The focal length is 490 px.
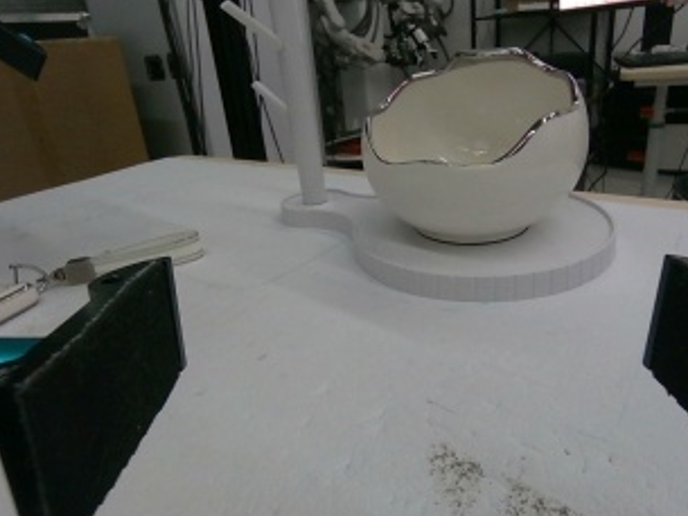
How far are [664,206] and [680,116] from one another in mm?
2221

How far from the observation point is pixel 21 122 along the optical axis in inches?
56.10

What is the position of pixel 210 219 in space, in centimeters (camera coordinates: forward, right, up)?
(43.9, -11.8, 3.4)

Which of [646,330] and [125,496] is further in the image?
[646,330]

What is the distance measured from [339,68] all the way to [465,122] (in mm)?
2705

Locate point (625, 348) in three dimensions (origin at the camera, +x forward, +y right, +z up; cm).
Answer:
(20.7, 12.2, -3.9)

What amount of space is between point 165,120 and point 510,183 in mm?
2038

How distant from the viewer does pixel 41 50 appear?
36.7 cm

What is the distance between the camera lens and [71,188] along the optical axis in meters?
0.63

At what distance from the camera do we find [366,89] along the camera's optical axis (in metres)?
2.83

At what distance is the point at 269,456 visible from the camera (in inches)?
6.93

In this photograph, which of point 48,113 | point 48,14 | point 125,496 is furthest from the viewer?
point 48,14

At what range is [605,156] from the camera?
236.6cm

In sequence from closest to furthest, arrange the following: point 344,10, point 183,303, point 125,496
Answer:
point 125,496, point 183,303, point 344,10

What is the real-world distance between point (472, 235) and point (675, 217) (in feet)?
0.53

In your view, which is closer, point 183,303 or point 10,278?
point 183,303

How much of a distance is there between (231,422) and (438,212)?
5.96 inches

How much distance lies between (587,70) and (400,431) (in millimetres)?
2985

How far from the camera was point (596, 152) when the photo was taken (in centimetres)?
238.5

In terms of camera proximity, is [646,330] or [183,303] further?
[183,303]

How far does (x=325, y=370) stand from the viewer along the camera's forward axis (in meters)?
0.22

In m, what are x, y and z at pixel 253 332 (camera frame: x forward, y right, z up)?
(0.255, -0.046, -0.038)

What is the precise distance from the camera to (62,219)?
494 millimetres
